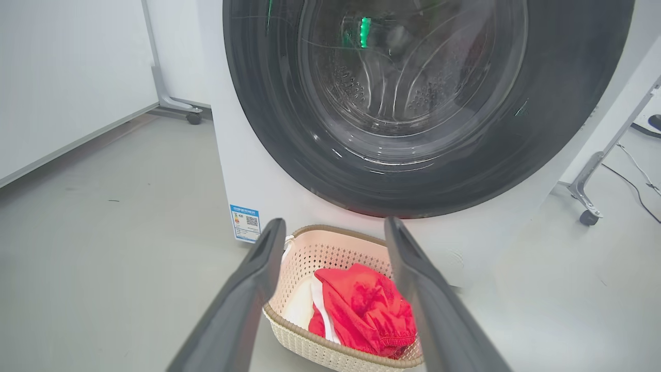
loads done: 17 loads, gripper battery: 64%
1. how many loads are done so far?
17 loads
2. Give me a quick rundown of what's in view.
A gripper's two fingers point at a beige basket holding red and white fabric, on a grey floor in front of a white front-load washing machine with a dark round door.
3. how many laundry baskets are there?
Just one
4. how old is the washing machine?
Can't tell the machine's age from a photo.
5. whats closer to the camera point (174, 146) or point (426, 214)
Going with point (426, 214).
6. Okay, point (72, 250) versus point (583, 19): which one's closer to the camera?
Point (583, 19) is closer to the camera.
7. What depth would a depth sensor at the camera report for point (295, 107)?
About 347 mm from the camera.
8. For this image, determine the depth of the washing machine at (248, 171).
Depth: 440 mm.
